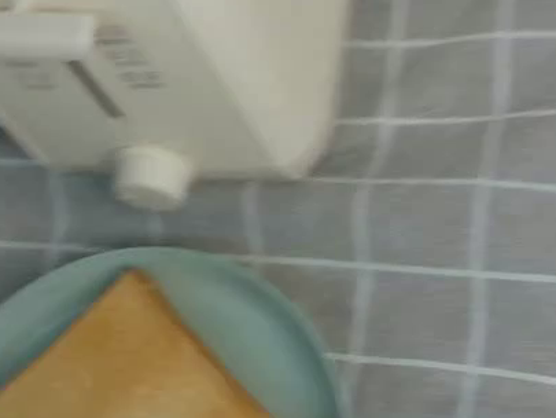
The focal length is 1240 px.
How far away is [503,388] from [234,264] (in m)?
0.122

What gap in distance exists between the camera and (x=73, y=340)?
479 mm

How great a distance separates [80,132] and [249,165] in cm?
6.8

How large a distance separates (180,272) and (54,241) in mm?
64

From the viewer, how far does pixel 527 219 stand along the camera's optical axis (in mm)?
499

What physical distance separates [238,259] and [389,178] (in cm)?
7.3

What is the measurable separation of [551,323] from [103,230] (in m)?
0.201

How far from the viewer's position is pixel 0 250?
0.556 metres

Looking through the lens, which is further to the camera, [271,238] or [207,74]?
[271,238]

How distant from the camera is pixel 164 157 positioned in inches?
19.68

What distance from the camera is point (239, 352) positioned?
50.9 centimetres

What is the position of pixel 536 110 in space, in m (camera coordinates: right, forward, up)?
(0.108, 0.524, 0.041)

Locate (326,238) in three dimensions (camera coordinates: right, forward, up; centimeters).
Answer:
(2.0, 52.5, -1.2)

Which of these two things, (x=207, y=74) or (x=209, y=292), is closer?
(x=207, y=74)

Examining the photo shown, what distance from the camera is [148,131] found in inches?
19.27

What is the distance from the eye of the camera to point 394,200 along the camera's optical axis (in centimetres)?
52.3

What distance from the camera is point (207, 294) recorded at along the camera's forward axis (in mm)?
521

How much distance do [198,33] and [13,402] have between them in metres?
0.157

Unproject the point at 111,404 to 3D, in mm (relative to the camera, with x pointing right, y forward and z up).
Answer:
(-61, 457, -72)

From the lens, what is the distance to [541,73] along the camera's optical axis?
53.1 centimetres
